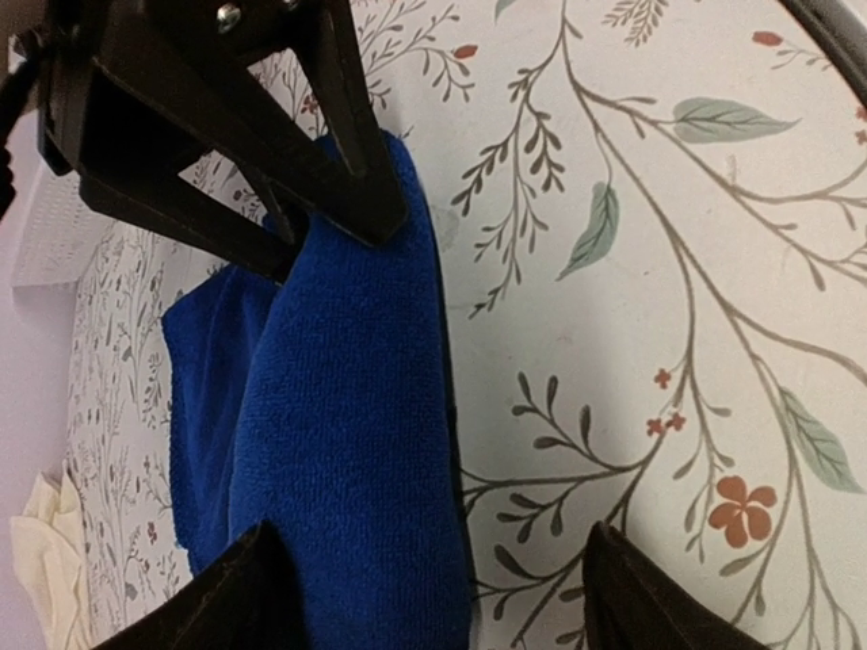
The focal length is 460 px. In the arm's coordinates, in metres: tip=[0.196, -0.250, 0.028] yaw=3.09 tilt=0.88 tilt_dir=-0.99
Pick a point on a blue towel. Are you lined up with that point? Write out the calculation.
Blue towel: pixel (332, 447)
Where the gripper would land if lowered vertically: (431, 552)
Offset right in the image ≈ -0.013 m
Offset up in the image ≈ 0.024 m
Image right, in the arm's axes = (cos(yaw), sin(yaw)) = (cos(3.09), sin(3.09)) = (-0.999, 0.052)
Image up, in the arm's axes = (-sin(yaw), cos(yaw)) = (-0.052, -0.999)
Move = offset right × image right + offset up × image up = -0.013 × (-0.999, 0.052) + 0.024 × (-0.052, -0.999) = (0.012, -0.025) m
Target = tip + move = (0.196, -0.250) + (0.012, -0.025) = (0.208, -0.275) m
Length of the move = √(0.012² + (-0.025)²) = 0.028 m
Lined up (within 0.02 m)? 0.028 ≥ 0.02, so no
